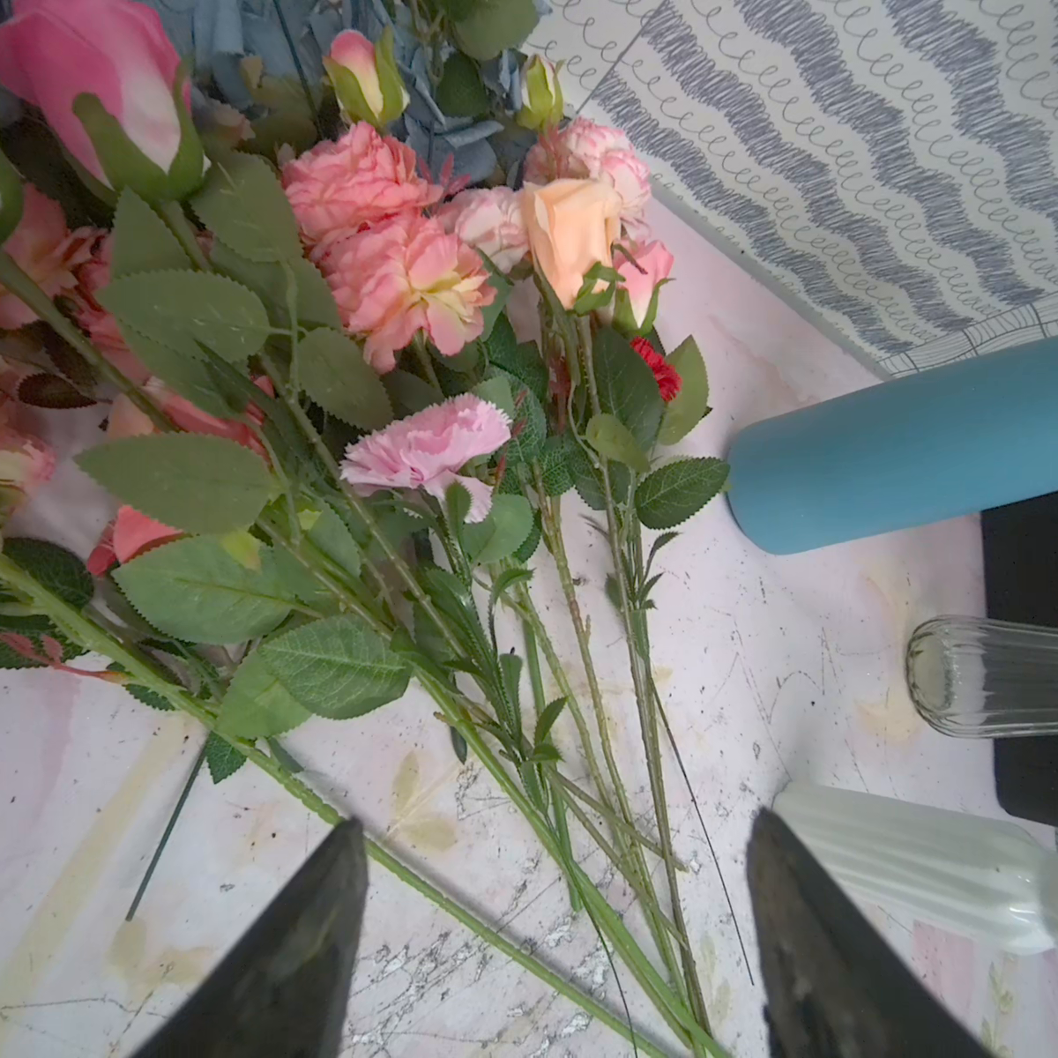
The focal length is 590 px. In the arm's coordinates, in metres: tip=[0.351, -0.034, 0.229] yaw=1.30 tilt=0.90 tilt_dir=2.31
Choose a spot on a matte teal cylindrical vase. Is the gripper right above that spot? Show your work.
Matte teal cylindrical vase: at (985, 431)
Going straight down, the gripper lands at: (296, 745)
Error right in the image ≈ 0.293 m
Error up in the image ≈ 0.144 m
Image right, in the arm's axes = (cos(yaw), sin(yaw)) = (cos(1.30), sin(1.30)) = (0.267, 0.964)
Image up, in the arm's axes = (-sin(yaw), cos(yaw)) = (-0.964, 0.267)
Move = error right · image right + error up · image up = 0.293 · (0.267, 0.964) + 0.144 · (-0.964, 0.267) = (-0.061, 0.321) m
New position = tip + move = (0.351, -0.034) + (-0.061, 0.321) = (0.290, 0.287) m
Length of the move = √((-0.061)² + 0.321²) = 0.327 m
Lined up (within 0.02 m)? 0.327 ≥ 0.02, so no
